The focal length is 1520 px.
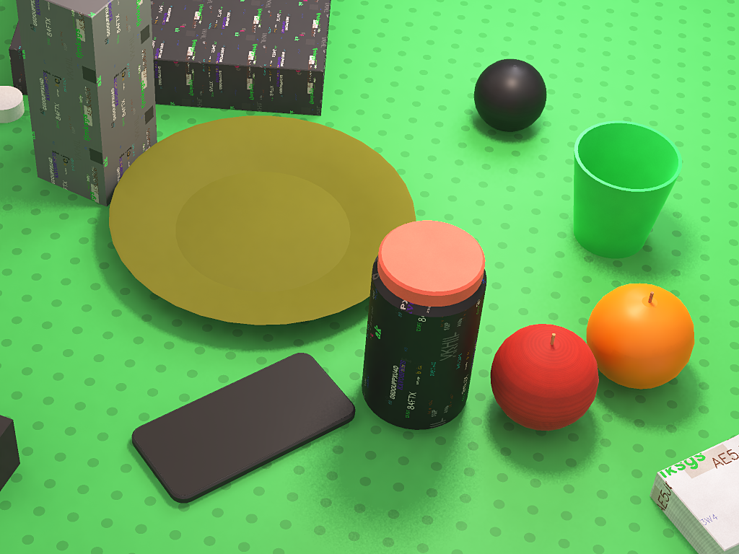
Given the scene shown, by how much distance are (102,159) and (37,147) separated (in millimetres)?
71

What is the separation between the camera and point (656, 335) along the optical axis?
1.141 m

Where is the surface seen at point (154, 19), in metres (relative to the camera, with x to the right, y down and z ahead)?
(-0.199, -0.240, 1.408)

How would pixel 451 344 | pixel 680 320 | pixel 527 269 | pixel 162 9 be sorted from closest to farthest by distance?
1. pixel 451 344
2. pixel 680 320
3. pixel 527 269
4. pixel 162 9

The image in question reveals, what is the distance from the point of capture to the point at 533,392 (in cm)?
110.9

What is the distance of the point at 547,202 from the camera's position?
4.404 feet

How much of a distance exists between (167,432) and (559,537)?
29.7 cm

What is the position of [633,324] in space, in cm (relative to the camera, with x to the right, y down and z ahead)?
(20.0, 3.6, 114.5)

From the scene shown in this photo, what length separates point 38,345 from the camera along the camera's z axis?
1.187m

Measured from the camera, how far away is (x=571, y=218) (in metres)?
1.330

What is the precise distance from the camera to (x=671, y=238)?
51.95 inches

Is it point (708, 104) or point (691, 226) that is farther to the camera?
point (708, 104)

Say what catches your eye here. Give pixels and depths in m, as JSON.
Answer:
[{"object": "plate", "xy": [258, 218], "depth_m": 1.298}, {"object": "cup", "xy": [626, 165], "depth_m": 1.309}]

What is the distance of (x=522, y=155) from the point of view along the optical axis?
4.545ft

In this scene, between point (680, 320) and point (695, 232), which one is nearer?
point (680, 320)

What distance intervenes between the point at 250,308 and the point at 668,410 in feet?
1.112

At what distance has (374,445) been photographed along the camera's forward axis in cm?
113.8

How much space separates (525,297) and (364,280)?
0.443 ft
